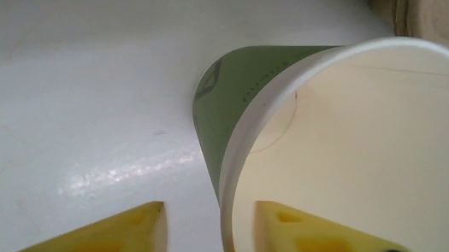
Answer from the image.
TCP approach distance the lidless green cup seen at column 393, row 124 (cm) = 4.2
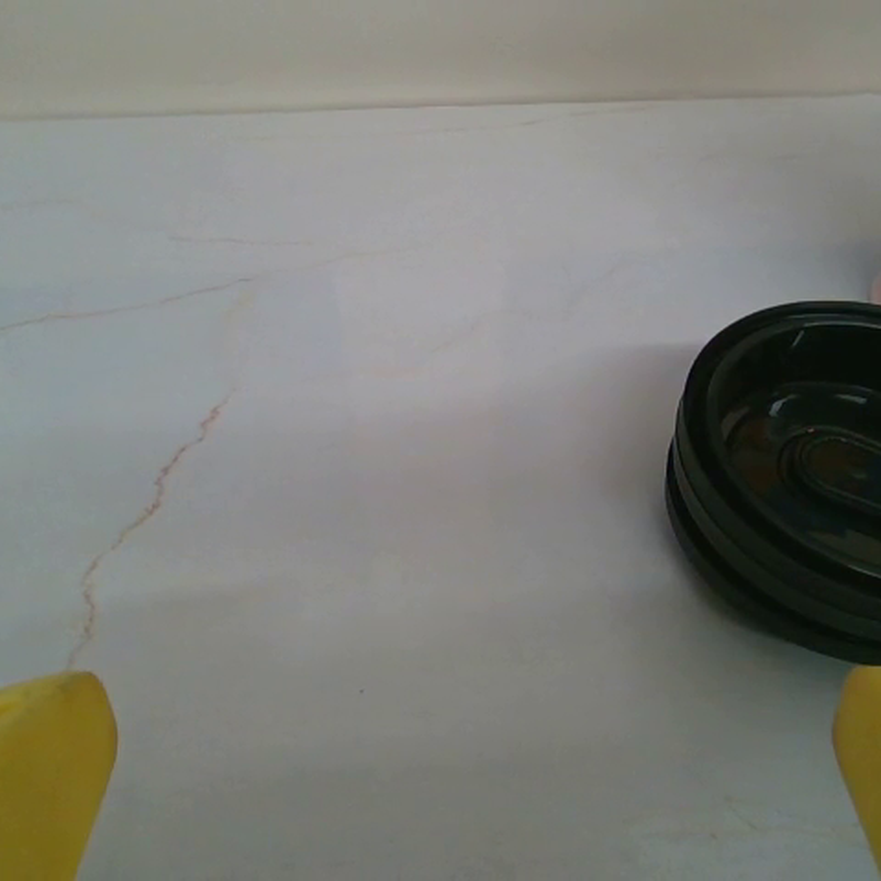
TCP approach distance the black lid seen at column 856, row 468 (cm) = 9.2
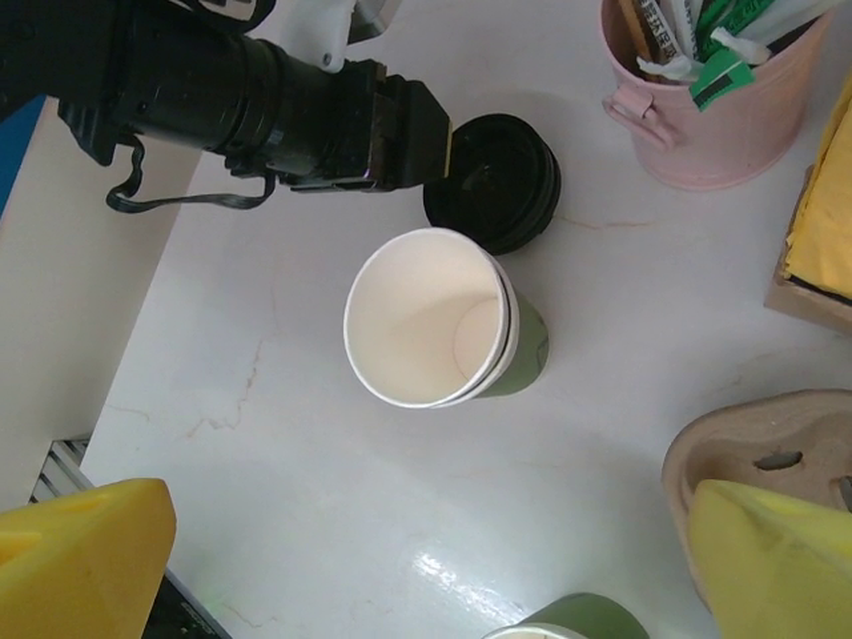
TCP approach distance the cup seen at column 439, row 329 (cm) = 23.6
